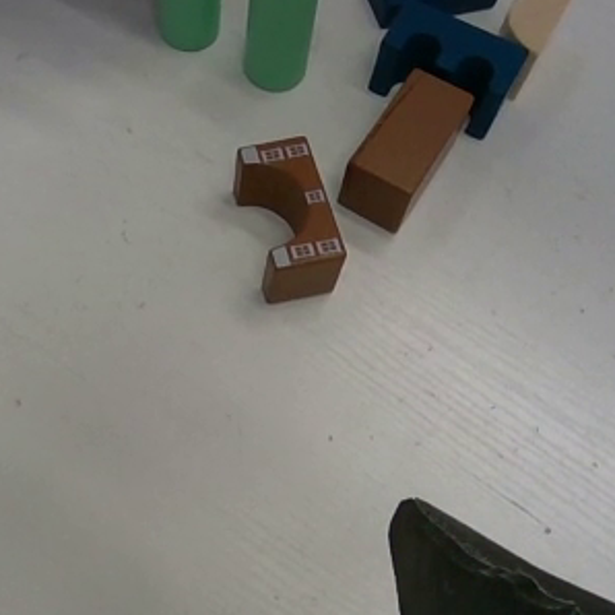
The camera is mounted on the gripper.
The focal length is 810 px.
Hey, how wide's the brown block near (391, 168)? -> 3.1 centimeters.
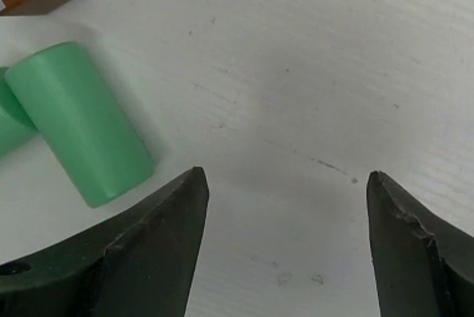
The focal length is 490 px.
Hey, how wide's the green cylinder near (63, 94)? -> 2.9 centimeters.
